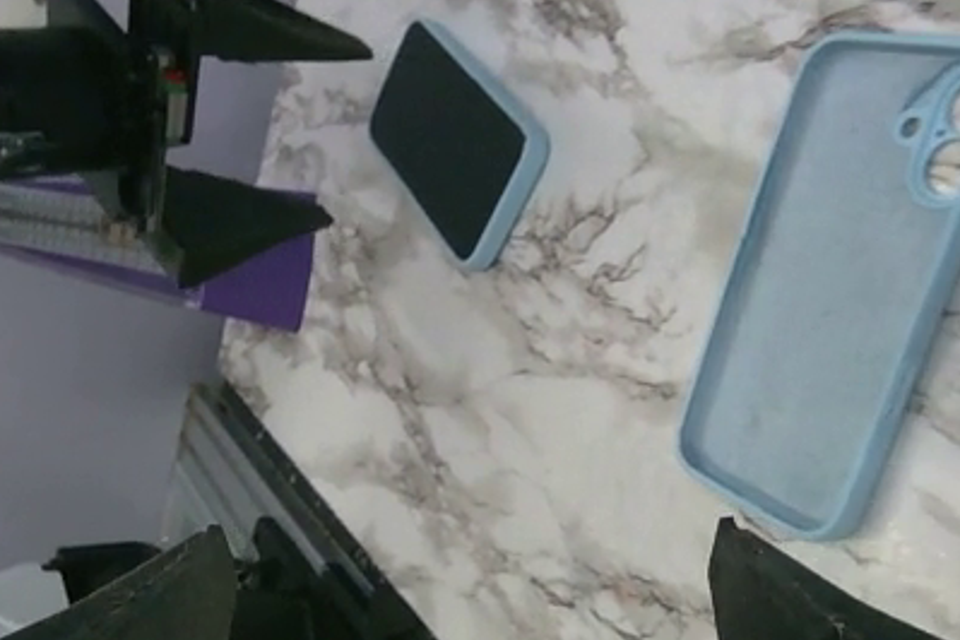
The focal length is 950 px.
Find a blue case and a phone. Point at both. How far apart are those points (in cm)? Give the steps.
Blue case: at (852, 246), depth ~ 29.2 cm
Phone: at (463, 143), depth ~ 45.3 cm
Gap across the image ~ 15.2 cm
Depth gap = 45.3 - 29.2 = 16.1 cm
Total distance = sqrt(gap across the image**2 + depth gap**2) = sqrt(15.2**2 + 16.1**2) = 22.1 cm
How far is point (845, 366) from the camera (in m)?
0.290
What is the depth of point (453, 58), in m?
0.465
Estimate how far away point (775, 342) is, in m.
0.312
